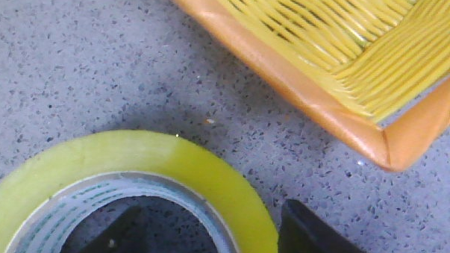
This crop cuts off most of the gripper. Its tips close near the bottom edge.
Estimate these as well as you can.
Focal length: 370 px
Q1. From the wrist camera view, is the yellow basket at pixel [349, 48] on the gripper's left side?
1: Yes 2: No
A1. 2: No

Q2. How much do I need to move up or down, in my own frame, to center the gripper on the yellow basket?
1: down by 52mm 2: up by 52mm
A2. 2: up by 52mm

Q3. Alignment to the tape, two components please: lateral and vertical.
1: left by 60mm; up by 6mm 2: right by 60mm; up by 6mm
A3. 1: left by 60mm; up by 6mm

